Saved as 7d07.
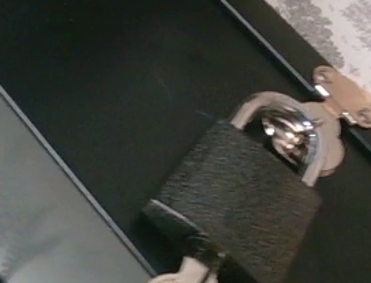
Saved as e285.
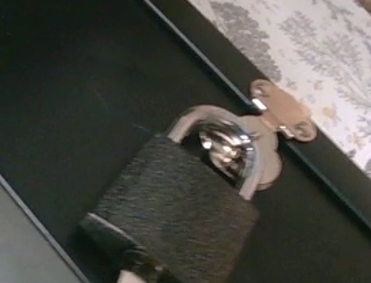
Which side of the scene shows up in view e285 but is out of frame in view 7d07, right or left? right
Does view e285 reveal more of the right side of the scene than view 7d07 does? yes
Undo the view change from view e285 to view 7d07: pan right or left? right
